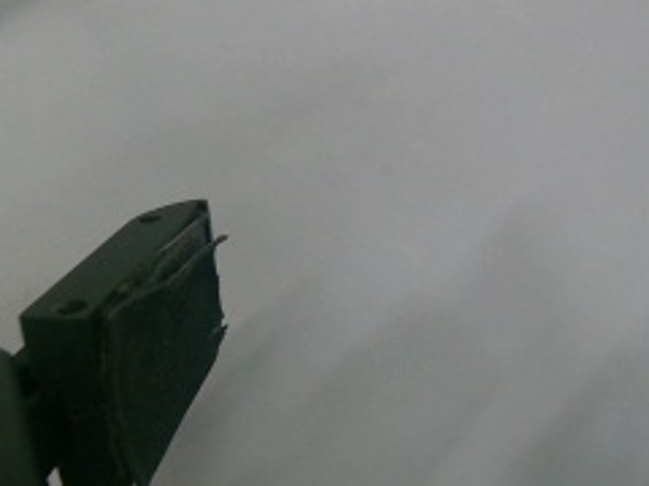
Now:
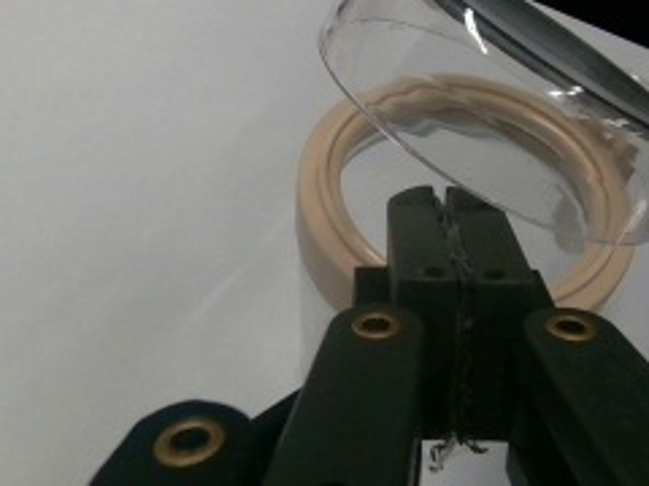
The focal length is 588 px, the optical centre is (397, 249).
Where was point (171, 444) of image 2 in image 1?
on the gripper
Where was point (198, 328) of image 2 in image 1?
out of view
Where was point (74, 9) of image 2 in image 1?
out of view
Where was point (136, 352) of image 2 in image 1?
out of view
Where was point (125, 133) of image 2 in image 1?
out of view
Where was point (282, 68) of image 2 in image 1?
out of view
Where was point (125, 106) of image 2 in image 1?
out of view
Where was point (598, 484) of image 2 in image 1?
on the gripper
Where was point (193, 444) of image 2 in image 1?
on the gripper
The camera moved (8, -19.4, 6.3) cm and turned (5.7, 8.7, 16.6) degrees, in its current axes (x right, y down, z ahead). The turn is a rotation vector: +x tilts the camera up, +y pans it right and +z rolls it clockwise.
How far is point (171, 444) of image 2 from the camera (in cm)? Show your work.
Same point in image 1: it moves with the camera, so can't triangulate
Estimated depth: about 6.0 cm
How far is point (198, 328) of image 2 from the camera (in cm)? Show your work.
Same point in image 1: out of view, so can't triangulate
Estimated depth: about 20.7 cm
